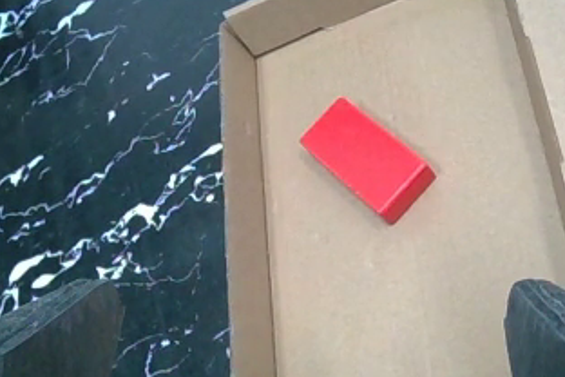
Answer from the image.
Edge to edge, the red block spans 28 mm.
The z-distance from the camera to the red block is 297 mm.
